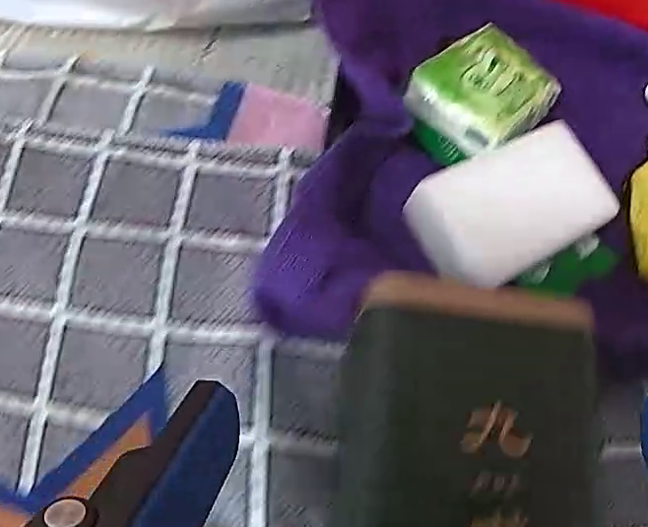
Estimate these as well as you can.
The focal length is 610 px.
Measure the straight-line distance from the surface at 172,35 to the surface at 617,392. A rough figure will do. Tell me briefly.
About 28cm, straight-line.
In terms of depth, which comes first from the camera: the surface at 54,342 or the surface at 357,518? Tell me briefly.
The surface at 357,518 is the nearer one.
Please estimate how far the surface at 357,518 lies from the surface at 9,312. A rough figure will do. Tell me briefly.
Roughly 16cm in a straight line.
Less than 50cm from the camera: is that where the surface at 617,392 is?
yes
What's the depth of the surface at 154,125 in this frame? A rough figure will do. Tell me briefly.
It's about 27cm away.
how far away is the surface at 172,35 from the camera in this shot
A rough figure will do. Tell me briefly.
About 30cm.
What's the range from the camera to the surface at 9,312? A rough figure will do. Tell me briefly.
Maybe 22cm.
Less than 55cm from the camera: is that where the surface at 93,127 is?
yes
